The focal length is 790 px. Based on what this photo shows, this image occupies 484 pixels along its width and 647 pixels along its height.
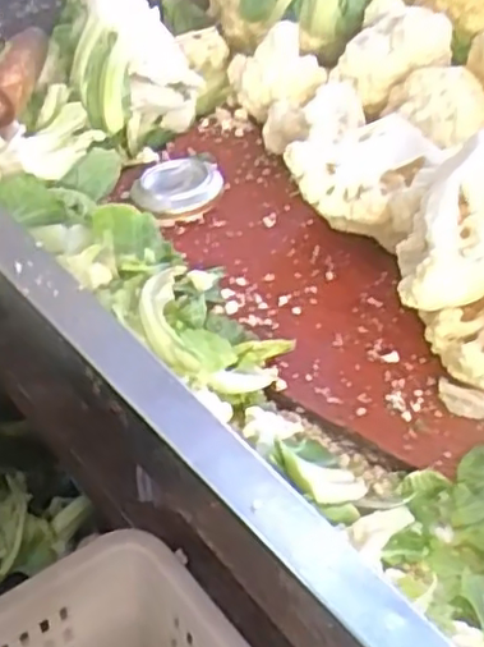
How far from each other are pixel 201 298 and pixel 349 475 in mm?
140

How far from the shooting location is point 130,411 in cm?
37.6

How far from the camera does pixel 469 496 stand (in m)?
0.412

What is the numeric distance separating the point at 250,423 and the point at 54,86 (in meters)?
0.300

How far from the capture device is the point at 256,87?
0.640 meters

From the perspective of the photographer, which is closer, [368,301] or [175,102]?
[368,301]

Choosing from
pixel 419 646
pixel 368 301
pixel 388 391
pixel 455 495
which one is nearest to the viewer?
pixel 419 646

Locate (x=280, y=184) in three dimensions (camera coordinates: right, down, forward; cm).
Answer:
(2.5, -9.5, 57.7)

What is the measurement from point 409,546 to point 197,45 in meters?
0.440

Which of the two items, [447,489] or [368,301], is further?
[368,301]

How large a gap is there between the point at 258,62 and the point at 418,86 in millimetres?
130

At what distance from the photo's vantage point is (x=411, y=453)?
1.418ft

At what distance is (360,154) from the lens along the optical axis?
50.8 centimetres

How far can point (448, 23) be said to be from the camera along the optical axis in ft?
2.026

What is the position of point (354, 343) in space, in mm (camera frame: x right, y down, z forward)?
(66, 13, 483)

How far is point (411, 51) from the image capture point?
610 mm

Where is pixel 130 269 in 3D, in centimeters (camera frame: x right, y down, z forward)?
(-6.6, -3.1, 47.4)

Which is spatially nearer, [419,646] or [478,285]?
[419,646]

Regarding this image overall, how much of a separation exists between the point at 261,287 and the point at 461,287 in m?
0.126

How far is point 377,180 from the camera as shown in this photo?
0.500 metres

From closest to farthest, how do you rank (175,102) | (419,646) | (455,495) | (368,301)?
(419,646), (455,495), (368,301), (175,102)

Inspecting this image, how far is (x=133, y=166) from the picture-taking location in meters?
0.601

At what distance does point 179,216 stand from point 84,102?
4.29 inches
